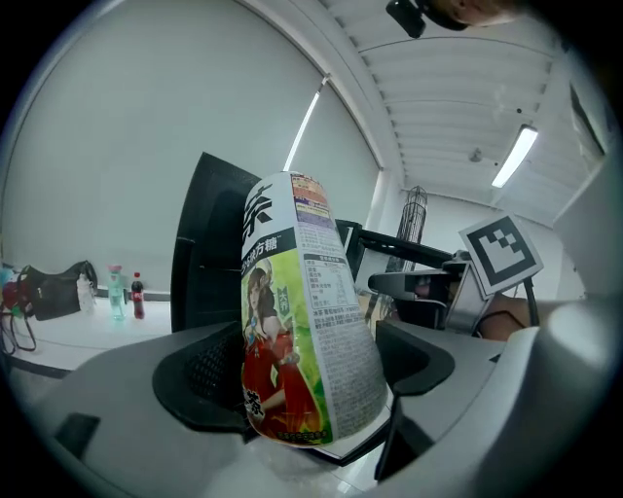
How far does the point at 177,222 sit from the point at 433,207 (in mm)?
3852

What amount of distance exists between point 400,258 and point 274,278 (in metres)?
0.362

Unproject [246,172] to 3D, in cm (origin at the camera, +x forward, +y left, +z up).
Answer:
(19.1, 9.5, 11.2)

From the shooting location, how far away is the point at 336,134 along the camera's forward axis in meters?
1.320

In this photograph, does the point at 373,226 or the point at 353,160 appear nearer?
the point at 353,160

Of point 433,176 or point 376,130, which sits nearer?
point 376,130

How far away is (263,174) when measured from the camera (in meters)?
0.915

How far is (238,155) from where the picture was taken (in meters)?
0.753

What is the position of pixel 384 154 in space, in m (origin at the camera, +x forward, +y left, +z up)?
(2.015, -1.173, 1.549)

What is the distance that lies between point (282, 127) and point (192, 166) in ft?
2.276

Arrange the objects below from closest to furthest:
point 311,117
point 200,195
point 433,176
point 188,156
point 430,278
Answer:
point 430,278 < point 200,195 < point 188,156 < point 311,117 < point 433,176

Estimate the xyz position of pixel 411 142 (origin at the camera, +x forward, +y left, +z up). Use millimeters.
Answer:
(1785, -1591, 1713)

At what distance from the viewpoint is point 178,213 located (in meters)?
0.610

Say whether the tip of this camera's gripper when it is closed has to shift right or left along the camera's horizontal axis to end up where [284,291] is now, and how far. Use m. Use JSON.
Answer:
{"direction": "left", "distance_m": 0.024}

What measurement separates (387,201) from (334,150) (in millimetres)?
1545

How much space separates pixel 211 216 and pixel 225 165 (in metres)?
0.071

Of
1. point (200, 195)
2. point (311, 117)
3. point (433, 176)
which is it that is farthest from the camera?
point (433, 176)

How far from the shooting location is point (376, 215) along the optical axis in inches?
92.11

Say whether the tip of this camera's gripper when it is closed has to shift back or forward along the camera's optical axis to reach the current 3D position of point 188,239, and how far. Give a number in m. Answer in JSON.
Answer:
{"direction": "forward", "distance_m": 0.044}

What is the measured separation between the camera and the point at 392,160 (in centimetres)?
213.0

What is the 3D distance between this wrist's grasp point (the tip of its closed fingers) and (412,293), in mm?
102

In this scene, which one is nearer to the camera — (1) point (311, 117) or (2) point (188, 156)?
(2) point (188, 156)

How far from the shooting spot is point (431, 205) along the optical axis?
100.05 inches

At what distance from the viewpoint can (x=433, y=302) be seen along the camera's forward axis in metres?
0.117

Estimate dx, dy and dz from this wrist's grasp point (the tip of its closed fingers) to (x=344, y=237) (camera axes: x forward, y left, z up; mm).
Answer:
(295, -82, 84)

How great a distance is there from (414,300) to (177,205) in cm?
97.7

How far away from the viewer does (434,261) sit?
11.81 inches
